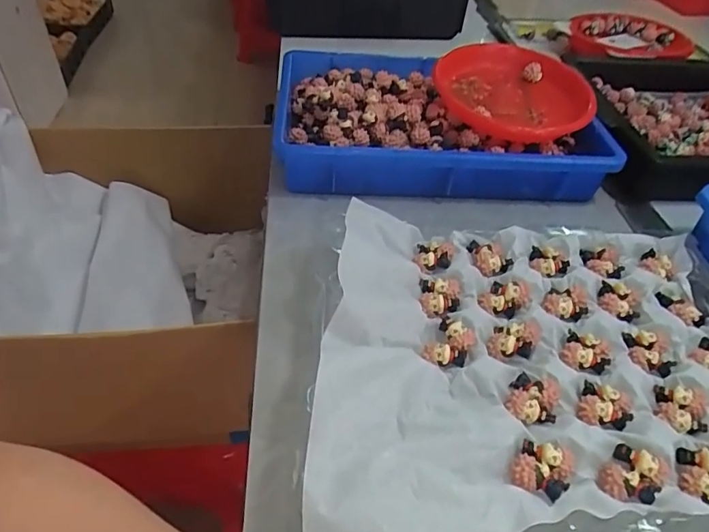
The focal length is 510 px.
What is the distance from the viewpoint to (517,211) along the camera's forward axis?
577 millimetres

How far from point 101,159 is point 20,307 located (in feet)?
0.96

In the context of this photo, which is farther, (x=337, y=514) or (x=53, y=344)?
(x=53, y=344)

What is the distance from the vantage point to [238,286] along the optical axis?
758 millimetres

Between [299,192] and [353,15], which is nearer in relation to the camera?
[299,192]

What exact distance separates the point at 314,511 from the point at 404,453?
0.06m

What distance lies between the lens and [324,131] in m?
0.56

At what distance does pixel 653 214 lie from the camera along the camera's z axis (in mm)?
599

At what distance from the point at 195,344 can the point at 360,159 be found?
0.779 feet

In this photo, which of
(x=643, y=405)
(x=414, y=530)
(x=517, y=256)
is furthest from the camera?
(x=517, y=256)

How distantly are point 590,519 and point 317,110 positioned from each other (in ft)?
1.60

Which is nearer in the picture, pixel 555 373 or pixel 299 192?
pixel 555 373

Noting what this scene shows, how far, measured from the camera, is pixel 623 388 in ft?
1.17

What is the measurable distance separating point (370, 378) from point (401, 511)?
8.4 centimetres

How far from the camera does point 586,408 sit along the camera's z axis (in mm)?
335

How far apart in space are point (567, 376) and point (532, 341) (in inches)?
1.36

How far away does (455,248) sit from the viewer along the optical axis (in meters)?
0.44

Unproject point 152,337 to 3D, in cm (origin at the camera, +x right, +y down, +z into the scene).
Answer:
(-18.1, 6.4, 45.9)

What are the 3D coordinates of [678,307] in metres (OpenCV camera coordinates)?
(0.263, 0.034, 0.417)

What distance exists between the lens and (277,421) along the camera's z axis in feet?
1.17

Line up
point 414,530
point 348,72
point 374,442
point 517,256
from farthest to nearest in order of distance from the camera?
1. point 348,72
2. point 517,256
3. point 374,442
4. point 414,530

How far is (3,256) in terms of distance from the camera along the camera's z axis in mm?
543

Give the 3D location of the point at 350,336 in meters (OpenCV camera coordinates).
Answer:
(-0.003, 0.048, 0.350)
